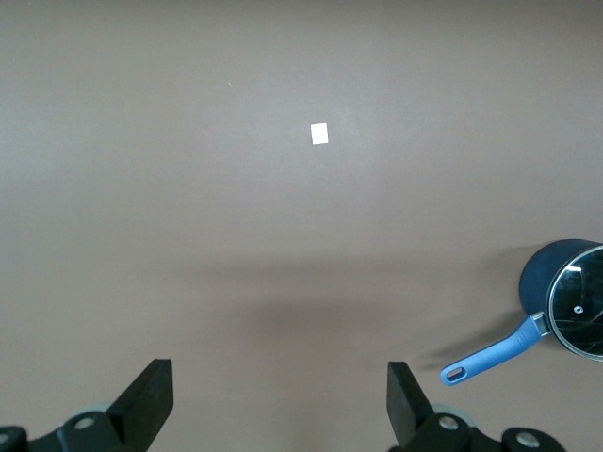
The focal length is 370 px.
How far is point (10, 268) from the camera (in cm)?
61.8
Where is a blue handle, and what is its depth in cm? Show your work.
Location: (532, 329)
Endpoints: (444, 383), (544, 323)
Size in the image = √((544 - 444)² + (383 - 323)²) = 117 px
Real size ≈ 17.1 cm
Distance = focal length · real size / size in the image = 370 · 17.1 / 117 = 54.1 cm
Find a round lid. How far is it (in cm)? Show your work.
Location: (577, 294)
Endpoints: (575, 258), (575, 352)
Size in the image = 352 - 258 = 94 px
Real size ≈ 13.4 cm
Distance = focal length · real size / size in the image = 370 · 13.4 / 94 = 52.7 cm
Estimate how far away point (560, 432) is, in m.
0.62
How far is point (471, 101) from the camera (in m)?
0.56
